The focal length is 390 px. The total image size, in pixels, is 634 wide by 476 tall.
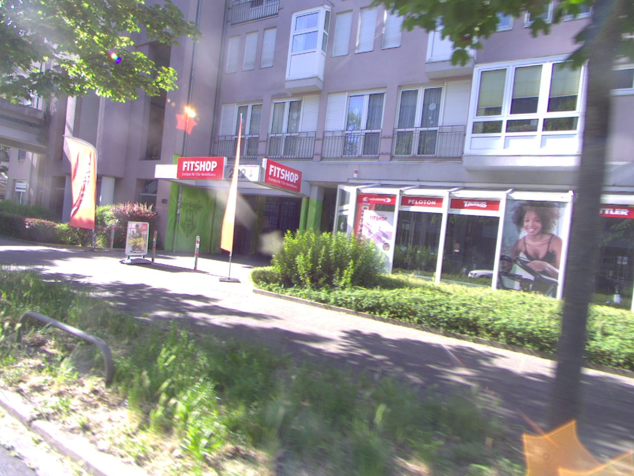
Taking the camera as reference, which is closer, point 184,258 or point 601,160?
point 601,160

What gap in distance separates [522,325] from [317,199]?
972 cm

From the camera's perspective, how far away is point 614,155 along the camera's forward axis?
1746 mm

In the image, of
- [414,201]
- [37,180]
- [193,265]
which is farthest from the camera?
[37,180]

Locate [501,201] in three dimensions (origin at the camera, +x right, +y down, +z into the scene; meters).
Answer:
(4.48, -0.85, 9.50)

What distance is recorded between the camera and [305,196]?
14.4 meters

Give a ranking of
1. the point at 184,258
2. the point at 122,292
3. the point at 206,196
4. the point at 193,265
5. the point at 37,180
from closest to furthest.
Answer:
the point at 122,292 < the point at 193,265 < the point at 184,258 < the point at 206,196 < the point at 37,180

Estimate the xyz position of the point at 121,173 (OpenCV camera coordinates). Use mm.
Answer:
(-8521, -2683, 17120)

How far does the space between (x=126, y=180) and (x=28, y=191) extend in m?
13.7

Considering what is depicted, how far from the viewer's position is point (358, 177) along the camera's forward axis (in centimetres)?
1339

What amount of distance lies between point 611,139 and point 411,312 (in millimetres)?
4976

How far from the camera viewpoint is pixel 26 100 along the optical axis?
582cm

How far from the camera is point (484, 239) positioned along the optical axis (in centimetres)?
1618

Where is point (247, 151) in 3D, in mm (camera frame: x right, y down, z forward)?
(-2889, -3439, 16382)

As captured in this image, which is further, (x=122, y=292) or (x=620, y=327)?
(x=122, y=292)

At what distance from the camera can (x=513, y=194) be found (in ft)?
30.7

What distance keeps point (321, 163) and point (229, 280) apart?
640 cm

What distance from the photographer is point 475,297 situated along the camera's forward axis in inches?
261

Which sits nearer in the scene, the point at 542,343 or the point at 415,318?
the point at 542,343

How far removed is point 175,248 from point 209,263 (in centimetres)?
344

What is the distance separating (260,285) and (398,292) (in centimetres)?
298

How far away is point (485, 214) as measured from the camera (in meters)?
9.69

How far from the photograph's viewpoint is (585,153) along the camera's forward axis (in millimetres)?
1774
